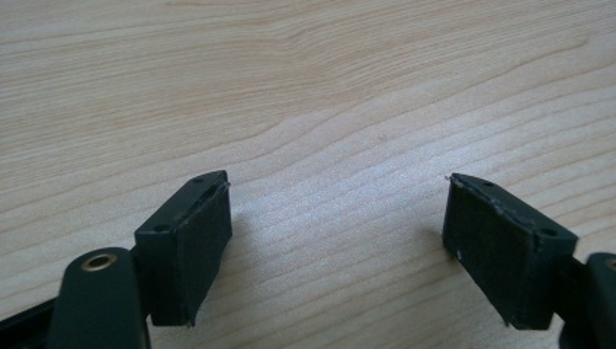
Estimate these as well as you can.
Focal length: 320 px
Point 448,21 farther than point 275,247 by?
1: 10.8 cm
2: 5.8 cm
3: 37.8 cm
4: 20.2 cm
2: 5.8 cm
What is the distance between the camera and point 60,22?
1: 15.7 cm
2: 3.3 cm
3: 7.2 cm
1: 15.7 cm
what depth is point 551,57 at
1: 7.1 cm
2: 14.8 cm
2: 14.8 cm
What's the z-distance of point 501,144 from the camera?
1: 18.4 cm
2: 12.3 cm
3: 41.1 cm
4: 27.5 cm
2: 12.3 cm
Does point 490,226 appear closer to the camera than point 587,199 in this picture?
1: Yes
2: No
1: Yes
